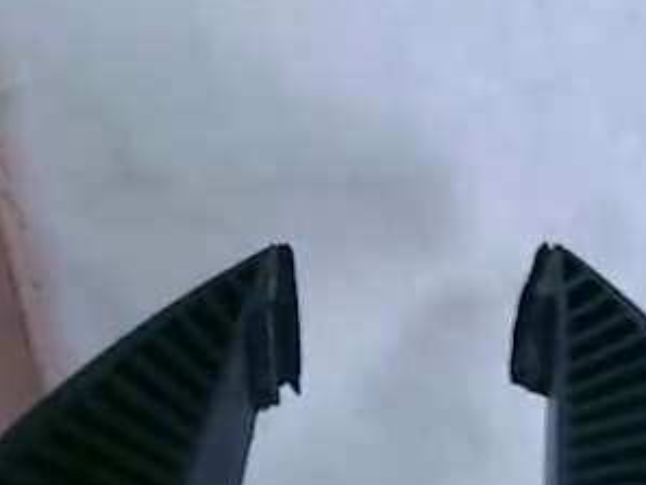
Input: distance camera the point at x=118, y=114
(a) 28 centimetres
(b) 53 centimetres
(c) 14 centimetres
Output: c
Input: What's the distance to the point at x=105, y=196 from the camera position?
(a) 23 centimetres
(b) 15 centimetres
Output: b
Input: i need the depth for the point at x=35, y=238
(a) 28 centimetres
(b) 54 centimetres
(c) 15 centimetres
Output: c
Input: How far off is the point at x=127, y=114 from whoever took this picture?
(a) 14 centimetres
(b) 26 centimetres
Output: a
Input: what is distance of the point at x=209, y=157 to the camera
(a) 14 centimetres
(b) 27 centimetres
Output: a
